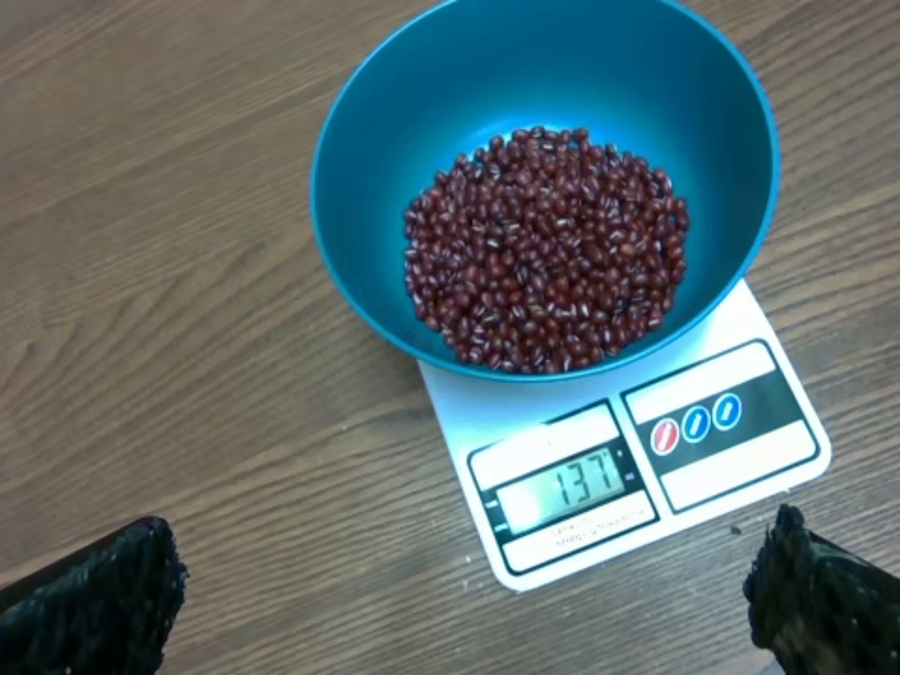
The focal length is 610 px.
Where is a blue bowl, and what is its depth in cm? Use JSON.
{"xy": [619, 66], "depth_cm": 26.3}
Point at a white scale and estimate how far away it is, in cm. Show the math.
Pixel: (608, 458)
Endpoints: (459, 483), (787, 358)
Span in pixels = √((787 − 459)² + (483 − 358)²) = 351 px
Actual span ≈ 15.3 cm
Depth = focal length × actual span ÷ span in pixels = 610 × 15.3 ÷ 351 = 26.6 cm
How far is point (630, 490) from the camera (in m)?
0.260
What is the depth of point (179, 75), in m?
0.400
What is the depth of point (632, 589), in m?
0.262
